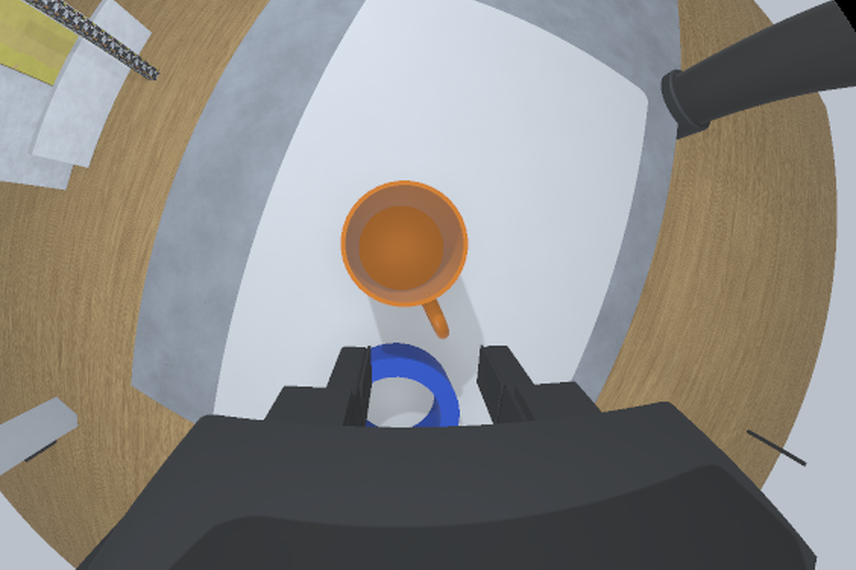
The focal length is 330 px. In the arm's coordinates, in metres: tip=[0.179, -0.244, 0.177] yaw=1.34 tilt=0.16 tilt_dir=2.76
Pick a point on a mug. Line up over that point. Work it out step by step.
Mug: pixel (405, 247)
Going straight down, the gripper lands at: (407, 306)
Offset right in the picture ≈ -0.001 m
Offset up in the picture ≈ 0.052 m
Picture right, in the arm's axes = (cos(yaw), sin(yaw)) = (cos(1.34), sin(1.34)) = (0.229, 0.973)
Picture up, in the arm's axes = (-sin(yaw), cos(yaw)) = (-0.973, 0.229)
Move = offset right * picture right + offset up * picture up = -0.001 * (0.229, 0.973) + 0.052 * (-0.973, 0.229) = (-0.051, 0.011) m
Target = tip + move = (0.179, -0.244) + (-0.051, 0.011) = (0.128, -0.233) m
Distance to move = sqrt((-0.051)^2 + 0.011^2) = 0.052 m
Lined up already (within 0.02 m)? 0.052 >= 0.02, so no
